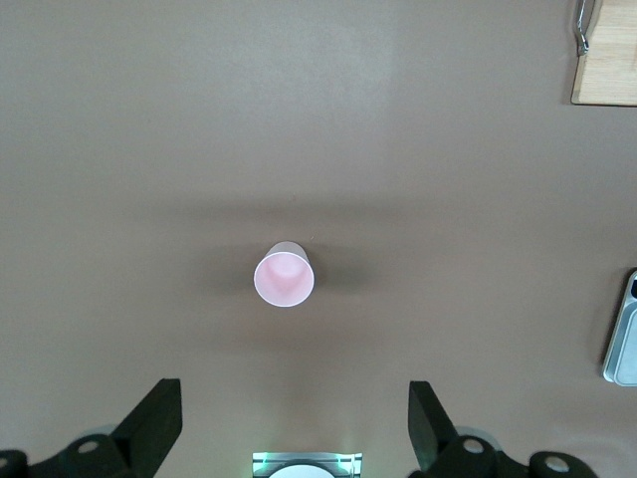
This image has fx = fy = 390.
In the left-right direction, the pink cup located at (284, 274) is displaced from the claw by 1.8 inches to the left.
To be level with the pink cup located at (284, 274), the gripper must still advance 15.8 inches.
